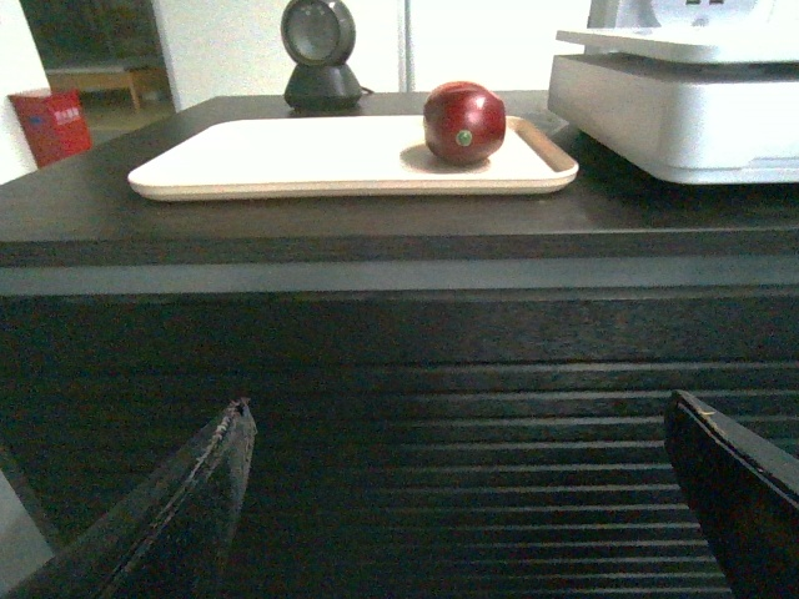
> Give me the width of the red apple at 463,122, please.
2.3 in
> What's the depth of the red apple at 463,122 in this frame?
13.7 in
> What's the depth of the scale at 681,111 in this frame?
10.9 in
